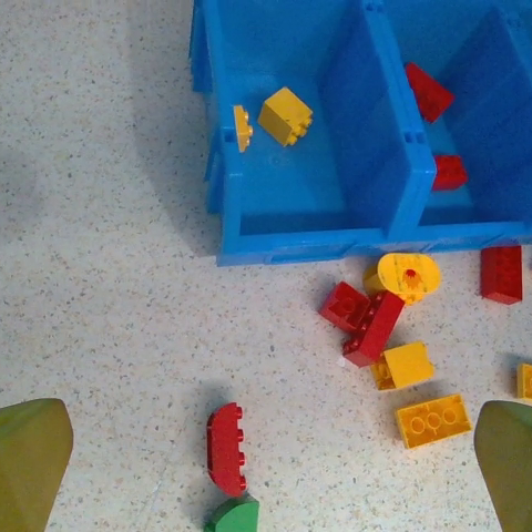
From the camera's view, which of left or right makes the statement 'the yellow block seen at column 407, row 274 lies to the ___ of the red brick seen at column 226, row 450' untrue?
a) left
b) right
a
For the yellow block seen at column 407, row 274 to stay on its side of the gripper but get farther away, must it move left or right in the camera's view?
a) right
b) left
a
